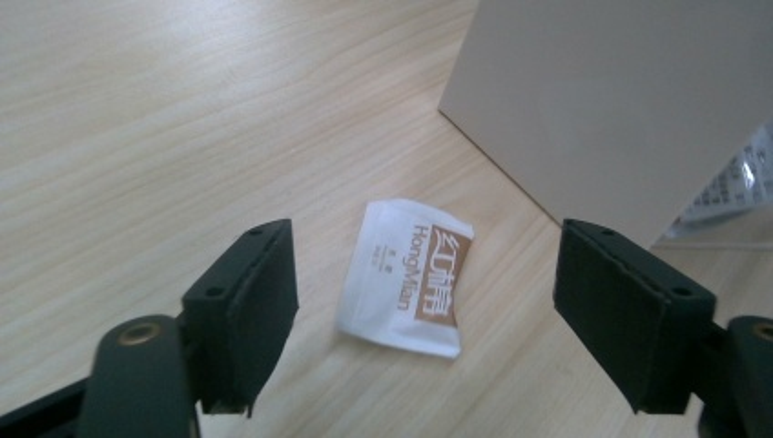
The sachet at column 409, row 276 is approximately 4.4 centimeters in width.
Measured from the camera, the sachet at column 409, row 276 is 16.1 centimeters away.
